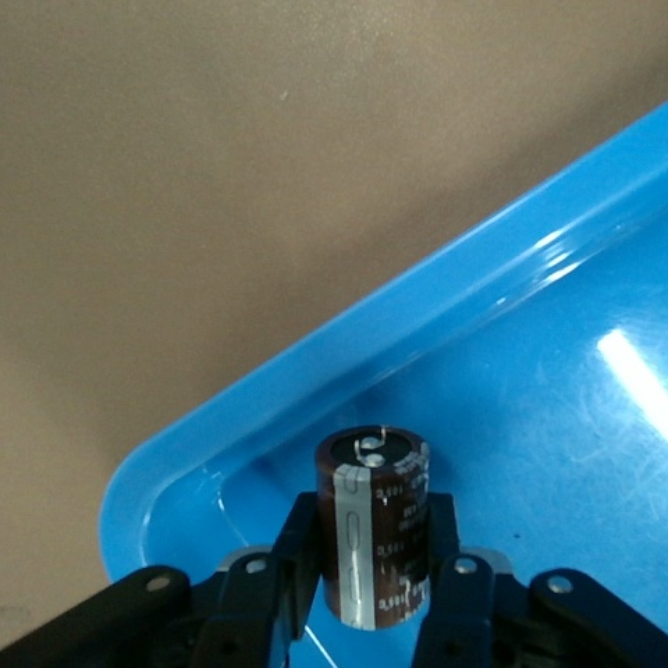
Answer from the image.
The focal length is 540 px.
The dark brown electrolytic capacitor less wide than 4 centimeters? (yes/no)
=> Yes.
What's the real length of the dark brown electrolytic capacitor, longest dimension?
=> 5.3 centimeters.
How far back from the lens is the dark brown electrolytic capacitor?
=> 13.3 centimeters.
